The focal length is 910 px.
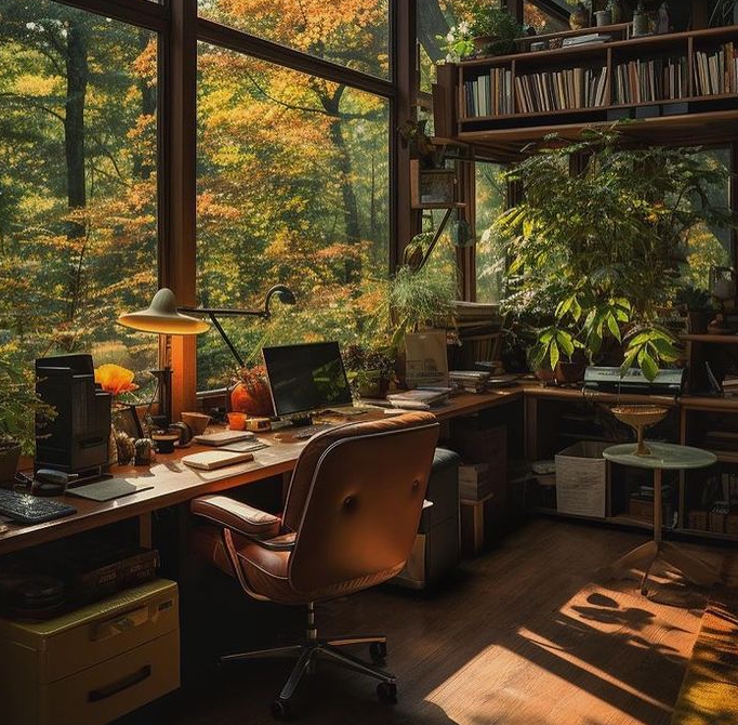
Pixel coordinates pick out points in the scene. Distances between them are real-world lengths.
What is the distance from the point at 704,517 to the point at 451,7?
3458 millimetres

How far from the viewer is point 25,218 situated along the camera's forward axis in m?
3.17

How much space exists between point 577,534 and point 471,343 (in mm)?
1322

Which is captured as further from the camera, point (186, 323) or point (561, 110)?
point (561, 110)

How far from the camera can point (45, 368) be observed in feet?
9.70

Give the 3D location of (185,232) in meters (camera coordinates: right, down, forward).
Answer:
(-0.75, -0.54, 3.75)

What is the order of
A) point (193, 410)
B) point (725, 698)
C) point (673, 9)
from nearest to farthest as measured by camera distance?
point (725, 698) < point (193, 410) < point (673, 9)

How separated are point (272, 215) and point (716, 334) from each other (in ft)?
8.48

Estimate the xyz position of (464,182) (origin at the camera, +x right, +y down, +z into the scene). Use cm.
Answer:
(60, -113, 568)

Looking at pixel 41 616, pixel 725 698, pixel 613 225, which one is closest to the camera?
pixel 41 616

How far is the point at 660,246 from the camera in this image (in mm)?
4938

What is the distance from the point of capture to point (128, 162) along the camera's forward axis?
3.57 metres

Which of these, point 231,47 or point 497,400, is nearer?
point 231,47

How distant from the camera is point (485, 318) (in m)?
5.57

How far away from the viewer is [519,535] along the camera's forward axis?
16.4 feet

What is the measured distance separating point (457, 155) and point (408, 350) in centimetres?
129

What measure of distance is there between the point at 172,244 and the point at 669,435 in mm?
3260

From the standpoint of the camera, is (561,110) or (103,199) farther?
(561,110)

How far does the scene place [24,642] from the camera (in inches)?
95.8

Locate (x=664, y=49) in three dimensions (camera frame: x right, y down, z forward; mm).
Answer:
(1622, -1717, 4972)

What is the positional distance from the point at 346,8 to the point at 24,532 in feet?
11.5

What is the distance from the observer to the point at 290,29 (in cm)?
446

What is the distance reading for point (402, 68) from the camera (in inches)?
207
